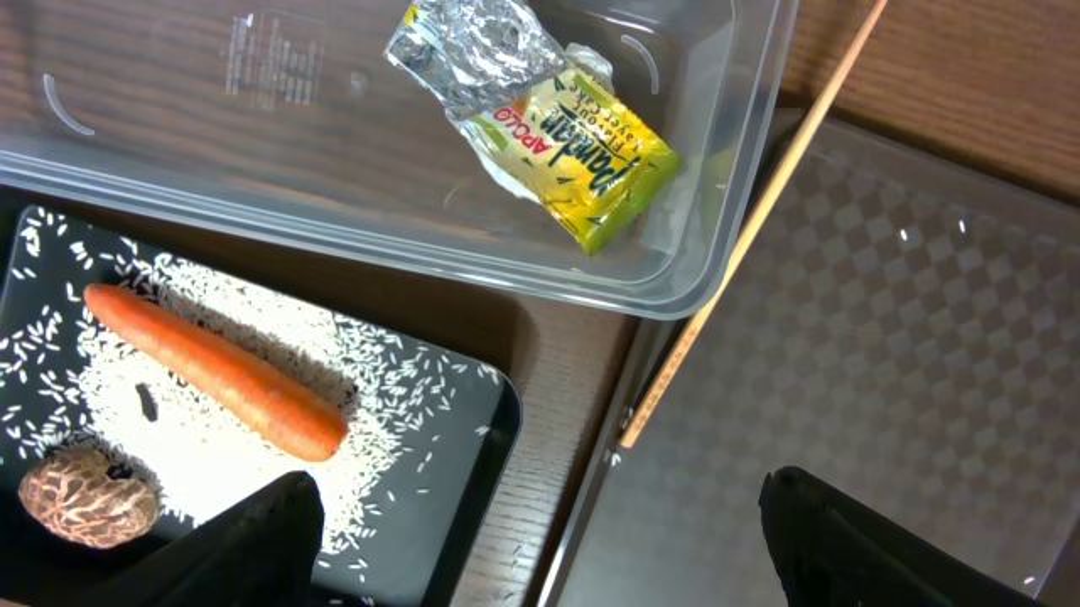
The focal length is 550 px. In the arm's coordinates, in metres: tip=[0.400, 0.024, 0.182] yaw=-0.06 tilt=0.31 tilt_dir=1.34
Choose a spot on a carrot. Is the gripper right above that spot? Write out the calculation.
Carrot: pixel (275, 405)
Where the gripper would land: (521, 314)
Error right in the picture ≈ -0.116 m
Error up in the picture ≈ -0.039 m
Picture right, in the arm's axes = (cos(yaw), sin(yaw)) = (cos(-0.06), sin(-0.06)) = (0.998, -0.060)
Picture up, in the arm's axes = (-sin(yaw), cos(yaw)) = (0.060, 0.998)
Move = error right · picture right + error up · picture up = -0.116 · (0.998, -0.060) + (-0.039) · (0.060, 0.998) = (-0.118, -0.032) m
Goal = tip + move = (0.400, 0.024) + (-0.118, -0.032) = (0.282, -0.008) m
Distance to move = √((-0.118)² + (-0.032)²) = 0.122 m
Lined up (within 0.02 m)? 0.122 ≥ 0.02, so no
